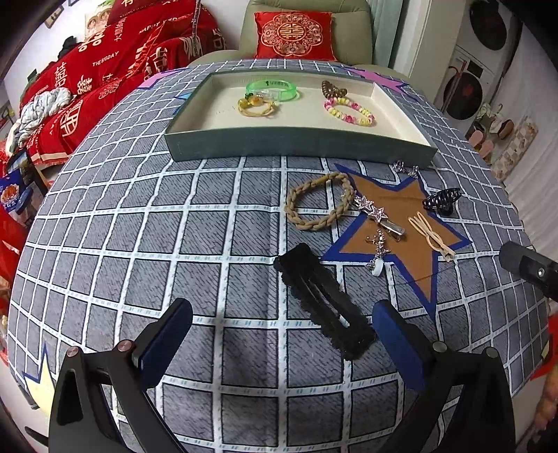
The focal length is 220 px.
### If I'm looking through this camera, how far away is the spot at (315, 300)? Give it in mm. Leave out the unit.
130

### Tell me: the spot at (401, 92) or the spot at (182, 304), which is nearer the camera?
spot at (182, 304)

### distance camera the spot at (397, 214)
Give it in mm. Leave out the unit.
171

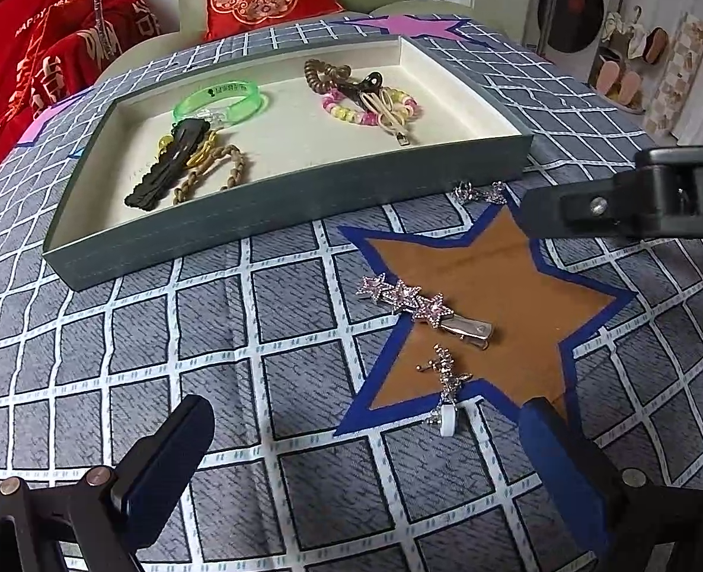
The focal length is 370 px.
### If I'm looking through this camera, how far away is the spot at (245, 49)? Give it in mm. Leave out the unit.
387

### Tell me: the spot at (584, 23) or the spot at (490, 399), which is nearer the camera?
spot at (490, 399)

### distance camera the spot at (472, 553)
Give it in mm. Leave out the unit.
99

